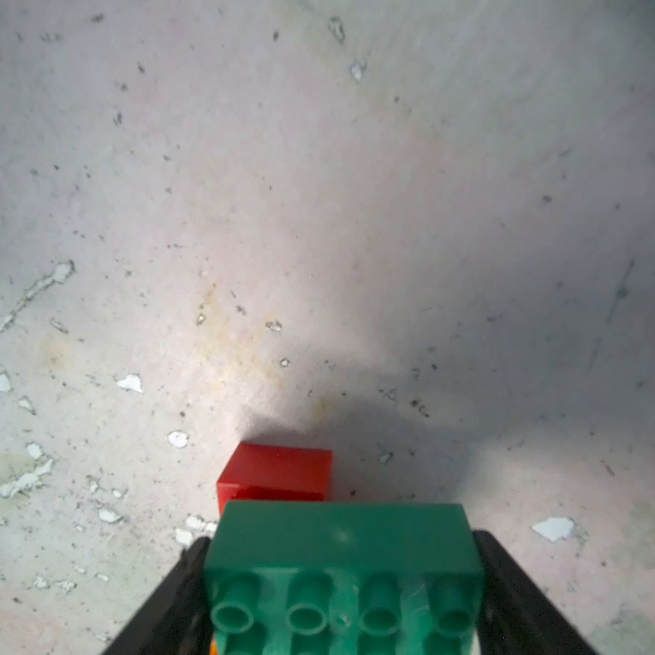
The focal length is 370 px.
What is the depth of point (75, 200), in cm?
10.8
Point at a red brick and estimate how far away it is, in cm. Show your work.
Location: (274, 474)
Endpoints: (217, 481), (331, 464)
Apparent size = sqrt((331 - 217)**2 + (481 - 464)**2) = 115 px
Real size ~ 3.5 cm
Depth = focal length * real size / apparent size = 370 * 3.5 / 115 = 11.3 cm
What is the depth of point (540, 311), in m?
0.103
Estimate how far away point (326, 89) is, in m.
0.093
